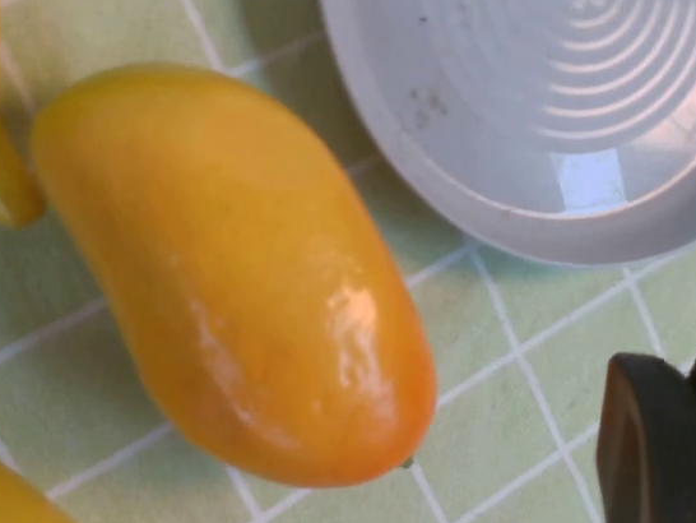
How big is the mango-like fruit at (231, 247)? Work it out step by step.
Physical span ≈ 10.6 cm
Endpoints: (138, 66), (352, 484)
Span in pixels = √((352 − 138)² + (484 − 66)²) = 470 px
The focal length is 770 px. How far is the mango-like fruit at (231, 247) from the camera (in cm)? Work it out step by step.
Depth = focal length × physical span ÷ span in pixels = 770 × 10.6 ÷ 470 = 17.4 cm
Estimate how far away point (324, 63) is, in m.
0.221
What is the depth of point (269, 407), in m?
0.167
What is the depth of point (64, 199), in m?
0.166
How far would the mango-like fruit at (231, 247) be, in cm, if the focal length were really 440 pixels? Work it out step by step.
Depth = focal length × physical span ÷ span in pixels = 440 × 10.6 ÷ 470 = 9.9 cm
